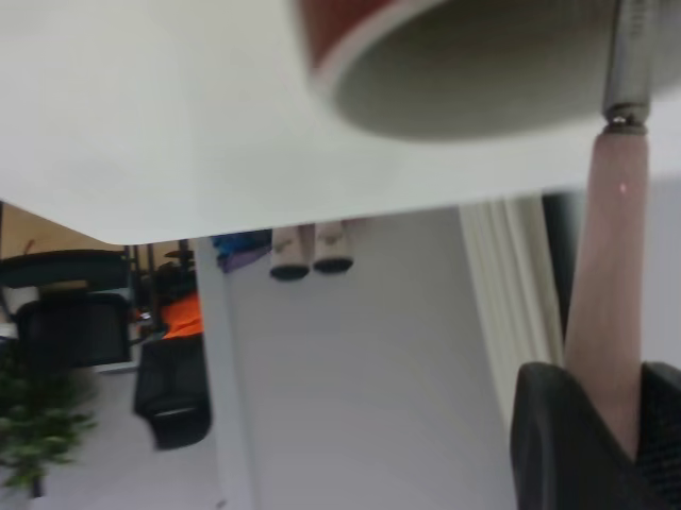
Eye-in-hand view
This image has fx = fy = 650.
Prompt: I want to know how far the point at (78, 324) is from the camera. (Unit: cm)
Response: 276.1 cm

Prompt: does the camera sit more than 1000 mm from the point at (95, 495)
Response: yep

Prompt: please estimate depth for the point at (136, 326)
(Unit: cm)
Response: 285.2 cm

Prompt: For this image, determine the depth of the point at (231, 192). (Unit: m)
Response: 0.527 m

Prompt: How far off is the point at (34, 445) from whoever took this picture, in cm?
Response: 322.4 cm

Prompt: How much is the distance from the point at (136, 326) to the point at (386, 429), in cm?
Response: 162.5 cm

